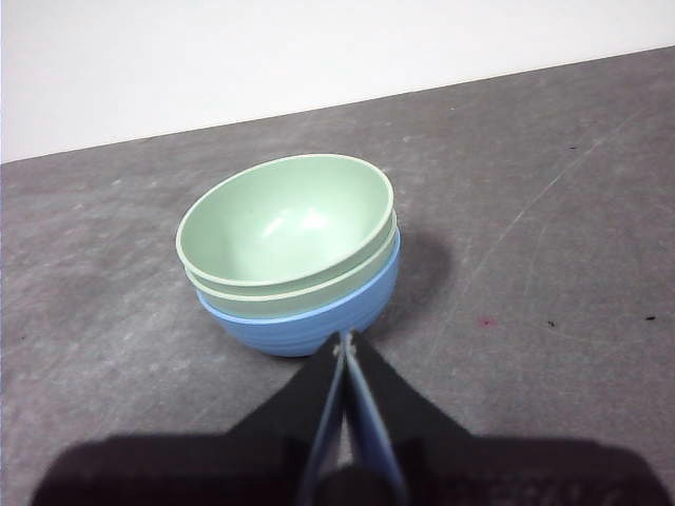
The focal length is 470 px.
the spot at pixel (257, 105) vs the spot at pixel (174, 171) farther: the spot at pixel (257, 105)
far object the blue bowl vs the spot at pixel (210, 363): the spot at pixel (210, 363)
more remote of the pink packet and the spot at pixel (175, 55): no pink packet visible
